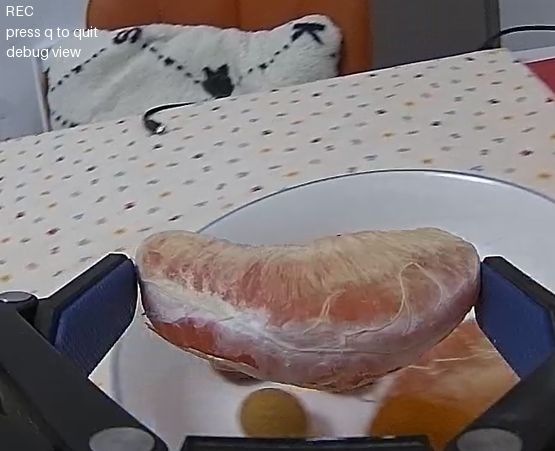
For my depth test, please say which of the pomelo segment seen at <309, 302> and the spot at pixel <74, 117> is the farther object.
The spot at pixel <74, 117> is the more distant one.
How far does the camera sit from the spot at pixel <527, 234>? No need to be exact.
I'd estimate 273mm.
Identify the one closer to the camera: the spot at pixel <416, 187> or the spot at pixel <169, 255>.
Closer: the spot at pixel <169, 255>
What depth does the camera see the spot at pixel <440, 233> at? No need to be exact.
It's roughly 142mm from the lens.
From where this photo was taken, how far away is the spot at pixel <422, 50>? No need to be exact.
Roughly 1762mm from the viewpoint.
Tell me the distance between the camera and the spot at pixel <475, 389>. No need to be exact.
Its depth is about 220mm.
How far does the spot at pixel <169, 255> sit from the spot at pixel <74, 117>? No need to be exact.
~823mm
